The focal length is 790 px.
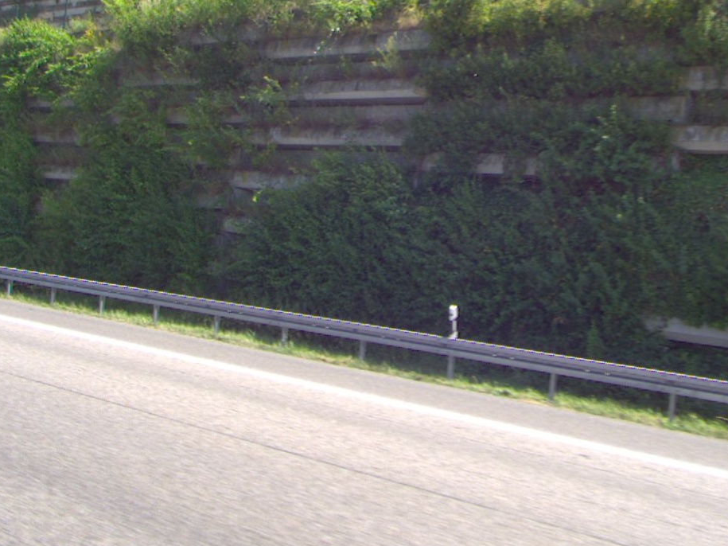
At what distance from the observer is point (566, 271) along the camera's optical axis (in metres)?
15.7

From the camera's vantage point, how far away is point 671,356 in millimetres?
14620

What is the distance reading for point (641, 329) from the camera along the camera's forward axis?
49.7ft

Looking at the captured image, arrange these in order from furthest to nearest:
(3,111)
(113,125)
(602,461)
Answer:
1. (3,111)
2. (113,125)
3. (602,461)

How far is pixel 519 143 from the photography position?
56.8ft

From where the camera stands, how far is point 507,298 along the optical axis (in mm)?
16447

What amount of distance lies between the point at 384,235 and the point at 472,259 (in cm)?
239

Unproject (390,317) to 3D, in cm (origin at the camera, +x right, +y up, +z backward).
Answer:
(61, -99, -1820)

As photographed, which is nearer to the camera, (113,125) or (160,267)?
(160,267)

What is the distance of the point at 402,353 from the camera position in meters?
17.1

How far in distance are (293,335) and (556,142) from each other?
7.34m

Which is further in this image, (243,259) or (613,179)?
(243,259)

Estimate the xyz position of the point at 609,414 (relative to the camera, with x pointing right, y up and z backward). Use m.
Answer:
(3.81, -2.11, -11.96)

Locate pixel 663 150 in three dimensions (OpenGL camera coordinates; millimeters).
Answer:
(6127, 2423, -15838)

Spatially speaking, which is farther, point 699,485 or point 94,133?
point 94,133

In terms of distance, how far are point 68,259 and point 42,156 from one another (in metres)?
4.55

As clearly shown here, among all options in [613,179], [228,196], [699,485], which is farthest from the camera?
[228,196]

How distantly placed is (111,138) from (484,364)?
15024mm

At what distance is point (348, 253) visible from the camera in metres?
18.6

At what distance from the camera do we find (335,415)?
9087mm

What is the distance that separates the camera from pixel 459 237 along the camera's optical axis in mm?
17652

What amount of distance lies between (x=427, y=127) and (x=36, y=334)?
31.8 feet

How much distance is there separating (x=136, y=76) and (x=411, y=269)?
12915mm
